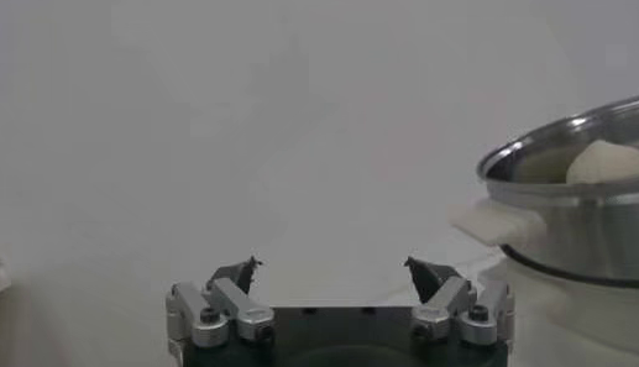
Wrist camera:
- The steamer at 606,210 and point 340,94: distance?
- approx. 0.421 metres
- Distance of point 394,269 from the lens?
- approx. 0.692 metres
- Give me the depth of the steamer at 606,210.
- approx. 0.267 metres
- Point 279,32 and point 586,331: distance?
- approx. 0.515 metres
- Range to point 336,5?
- approx. 0.603 metres
- Depth check: which is nearer the camera, point 586,331 or point 120,4?
- point 586,331
